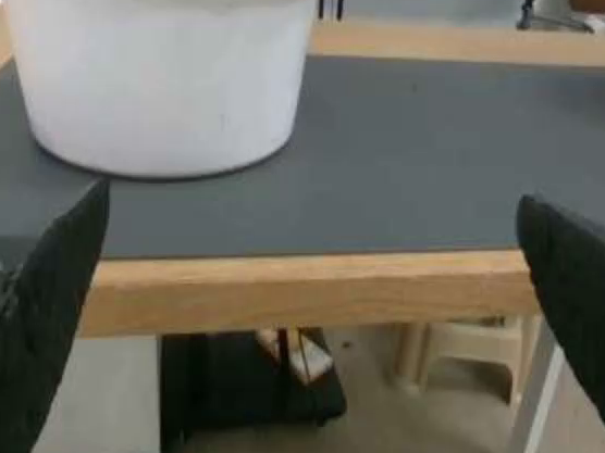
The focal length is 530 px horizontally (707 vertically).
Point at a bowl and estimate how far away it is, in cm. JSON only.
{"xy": [157, 51], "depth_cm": 29.8}
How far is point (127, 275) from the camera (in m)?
0.269
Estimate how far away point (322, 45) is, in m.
0.720
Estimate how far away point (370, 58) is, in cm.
67.3
